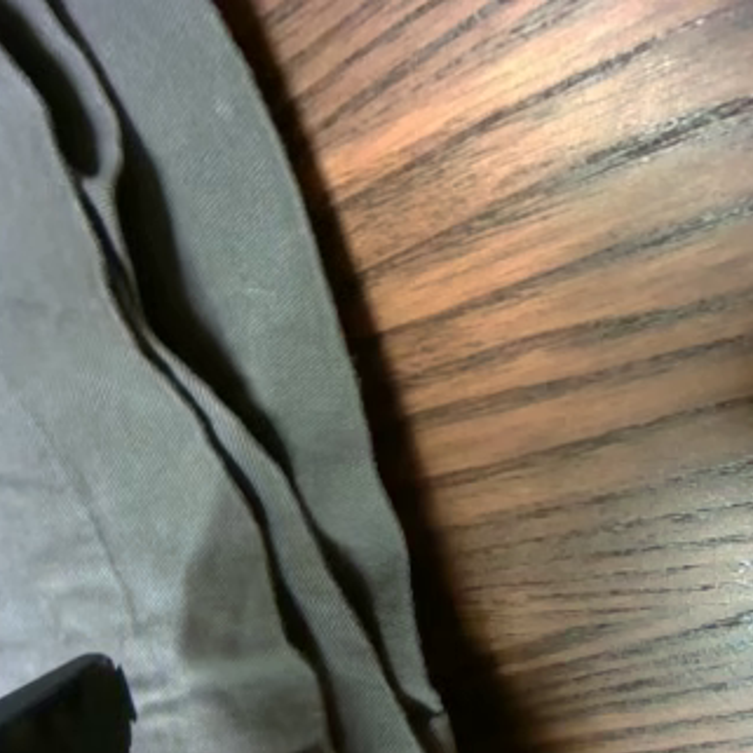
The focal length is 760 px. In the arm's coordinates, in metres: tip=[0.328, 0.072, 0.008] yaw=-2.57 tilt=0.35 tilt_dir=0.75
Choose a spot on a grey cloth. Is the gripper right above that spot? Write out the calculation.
Grey cloth: at (59, 479)
Where the gripper would land: (529, 597)
Gap right in the image ≈ -0.085 m
Gap up in the image ≈ 0.003 m
Image right, in the arm's axes = (cos(yaw), sin(yaw)) = (cos(-2.57), sin(-2.57)) = (-0.841, -0.541)
Image up, in the arm's axes = (-sin(yaw), cos(yaw)) = (0.541, -0.841)
Move = gap right × image right + gap up × image up = -0.085 × (-0.841, -0.541) + 0.003 × (0.541, -0.841) = (0.073, 0.043) m
Goal = tip + move = (0.328, 0.072) + (0.073, 0.043) = (0.401, 0.115) m
Distance to move = √(0.073² + 0.043²) = 0.085 m
Lined up (within 0.02 m)? 0.085 ≥ 0.02, so no
